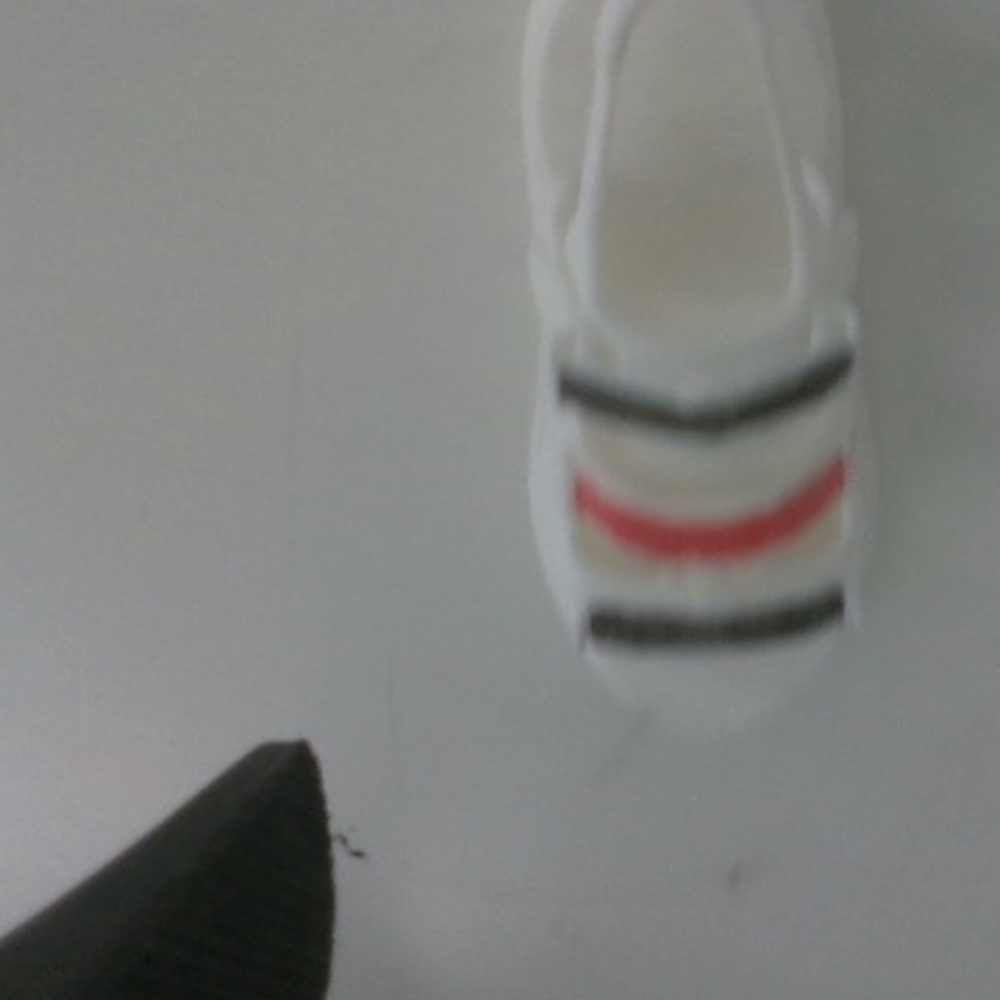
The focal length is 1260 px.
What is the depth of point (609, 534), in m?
0.184
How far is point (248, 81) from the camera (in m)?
0.190
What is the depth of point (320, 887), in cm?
11.4
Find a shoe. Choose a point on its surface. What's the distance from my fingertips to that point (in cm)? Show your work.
Where the fingertips would meet: pixel (727, 828), depth ≈ 11.9 cm
Shoe: pixel (701, 443), depth ≈ 17.7 cm
Forward = object depth - fingertip depth = 17.7 - 11.9 = 5.8 cm
Right of the fingertips ≈ -0.2 cm
Down from the fingertips ≈ -3.9 cm
Total distance = √(forward² + right² + down²) = √(5.8² + (-0.2)² + (-3.9)²) = 7.0 cm
